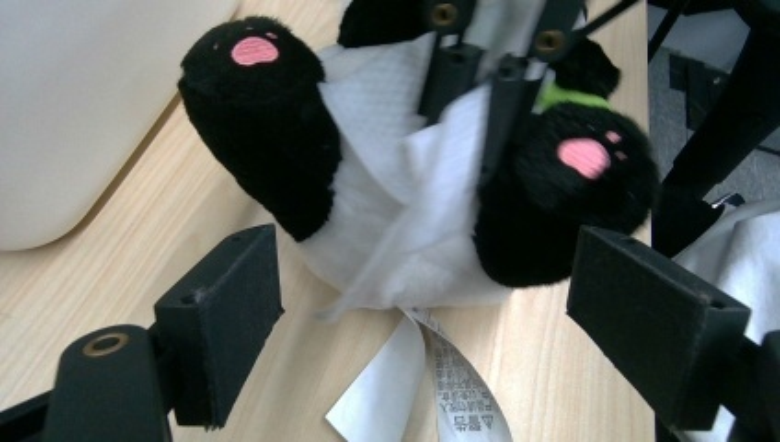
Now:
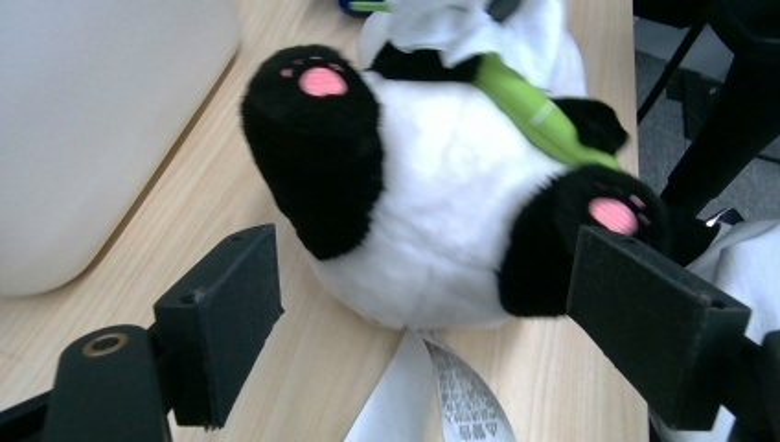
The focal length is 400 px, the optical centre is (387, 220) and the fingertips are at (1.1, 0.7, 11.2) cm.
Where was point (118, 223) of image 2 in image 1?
[112, 180]
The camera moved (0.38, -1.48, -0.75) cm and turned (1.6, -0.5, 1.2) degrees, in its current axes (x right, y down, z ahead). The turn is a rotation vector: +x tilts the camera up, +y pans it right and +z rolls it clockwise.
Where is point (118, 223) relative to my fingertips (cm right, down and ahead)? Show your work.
Match in image 1: (112, 180)
Lens distortion: small
With the camera's turn undone = (112, 180) rotated by (-1.6, 0.5, -1.2) degrees = (117, 197)
Disparity in y = 197 - 223 = -26 px
Pixels from centre = 197 - 220 = -23 px
Depth = (focal length * move down - pixels from centre * move ahead) / disparity = (400 * (-1.48) - (-23) * (-0.75)) / (-26) = (-592 - 17.25) / (-26) = -609.25 / (-26) = 23.4 cm
Right of the camera ≈ -15.9 cm
Down from the camera ≈ 0.2 cm
From the fingertips = (right, down, depth) - fingertips = (-15.9, 0.2, 23.4) - (1.1, 0.7, 11.2) = (-17.0, -0.5, 12.2) cm
Would closing now pinch that exact spot? no
